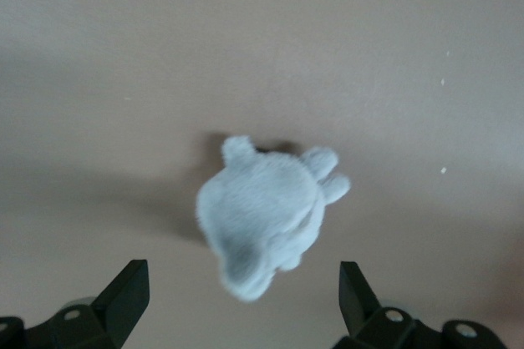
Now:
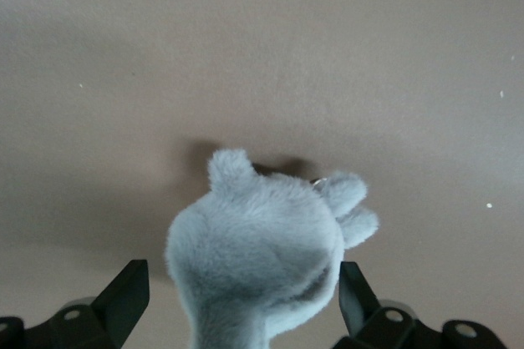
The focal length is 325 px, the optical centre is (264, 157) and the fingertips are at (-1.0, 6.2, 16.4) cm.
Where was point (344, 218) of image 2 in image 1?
[324, 181]
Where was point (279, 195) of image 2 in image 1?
[274, 165]
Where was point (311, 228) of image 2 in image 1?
[297, 185]
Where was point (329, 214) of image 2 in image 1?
[311, 177]
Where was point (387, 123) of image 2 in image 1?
[354, 111]
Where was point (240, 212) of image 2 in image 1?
[247, 177]
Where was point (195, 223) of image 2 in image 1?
[217, 187]
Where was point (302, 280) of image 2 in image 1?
[293, 219]
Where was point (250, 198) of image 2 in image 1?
[253, 168]
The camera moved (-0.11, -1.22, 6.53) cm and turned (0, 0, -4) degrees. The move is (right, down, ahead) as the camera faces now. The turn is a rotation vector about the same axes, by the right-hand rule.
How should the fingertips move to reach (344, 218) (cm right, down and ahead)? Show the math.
Match in image 1: (324, 181)
Lens distortion: small
With the camera's turn undone = (324, 181) rotated by (0, 0, 4) degrees = (322, 185)
Shift in y = 185 - 218 = -33 px
Pixels from centre = 185 - 157 = 28 px
Depth = (focal length * move down - pixels from centre * move ahead) / shift = (325 * (-1.22) - 28 * 6.53) / (-33) = (-396.5 - 182.84) / (-33) = -579.34 / (-33) = 17.6 cm
Right of the camera = (x - centre x) * depth / focal length = (344 - 264) * 17.6 / 325 = 4.3 cm
Down from the camera = (y - centre y) * depth / focal length = (218 - 157) * 17.6 / 325 = 3.3 cm
Offset = (right, down, depth) - fingertips = (4.3, 3.3, 17.6) - (-1.0, 6.2, 16.4) = (5.3, -2.9, 1.2) cm
Would the fingertips close on that exact spot? no
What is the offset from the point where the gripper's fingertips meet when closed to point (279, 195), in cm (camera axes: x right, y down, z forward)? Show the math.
Match in image 1: (274, 165)
Lens distortion: small
With the camera's turn undone = (274, 165) rotated by (0, 0, 4) degrees = (273, 166)
Shift in y = 166 - 195 = -29 px
Pixels from centre = 166 - 157 = 9 px
Depth = (focal length * move down - pixels from centre * move ahead) / shift = (325 * (-1.22) - 9 * 6.53) / (-29) = (-396.5 - 58.77) / (-29) = -455.27 / (-29) = 15.7 cm
Right of the camera = (x - centre x) * depth / focal length = (279 - 264) * 15.7 / 325 = 0.7 cm
Down from the camera = (y - centre y) * depth / focal length = (195 - 157) * 15.7 / 325 = 1.8 cm
Offset = (right, down, depth) - fingertips = (0.7, 1.8, 15.7) - (-1.0, 6.2, 16.4) = (1.7, -4.4, -0.7) cm
Would the fingertips close on that exact spot? no
